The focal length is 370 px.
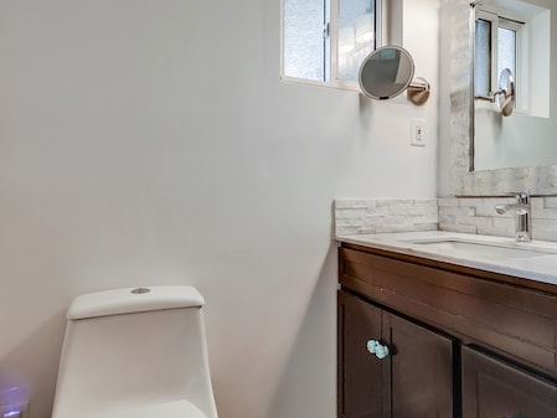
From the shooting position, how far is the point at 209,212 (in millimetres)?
1314

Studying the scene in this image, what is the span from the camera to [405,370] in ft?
3.67

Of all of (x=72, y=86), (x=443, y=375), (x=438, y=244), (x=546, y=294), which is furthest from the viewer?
(x=438, y=244)

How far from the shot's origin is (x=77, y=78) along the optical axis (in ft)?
3.85

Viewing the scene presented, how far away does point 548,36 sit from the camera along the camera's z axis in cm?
126

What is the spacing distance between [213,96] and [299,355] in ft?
3.35

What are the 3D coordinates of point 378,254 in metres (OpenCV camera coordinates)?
(0.34, 0.15, 1.25)

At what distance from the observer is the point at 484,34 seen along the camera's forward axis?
147 cm

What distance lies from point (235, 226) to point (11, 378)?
2.58ft

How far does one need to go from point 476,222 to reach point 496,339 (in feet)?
2.56

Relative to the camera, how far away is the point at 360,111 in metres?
1.52

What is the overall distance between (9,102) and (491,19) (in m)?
1.72

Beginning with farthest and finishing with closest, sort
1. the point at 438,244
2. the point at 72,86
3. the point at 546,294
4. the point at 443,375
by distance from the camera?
the point at 438,244
the point at 72,86
the point at 443,375
the point at 546,294

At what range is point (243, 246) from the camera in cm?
136

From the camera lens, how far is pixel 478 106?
151cm

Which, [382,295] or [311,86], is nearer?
[382,295]

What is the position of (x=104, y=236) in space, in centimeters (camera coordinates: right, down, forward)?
(-54, 8, 121)

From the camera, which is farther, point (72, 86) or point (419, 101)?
point (419, 101)

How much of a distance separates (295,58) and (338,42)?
212 mm

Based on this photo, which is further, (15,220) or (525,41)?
(525,41)

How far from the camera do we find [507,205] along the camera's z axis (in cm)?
124

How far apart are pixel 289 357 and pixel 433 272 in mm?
699

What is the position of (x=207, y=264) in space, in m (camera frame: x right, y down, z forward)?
(-0.24, 0.19, 1.32)
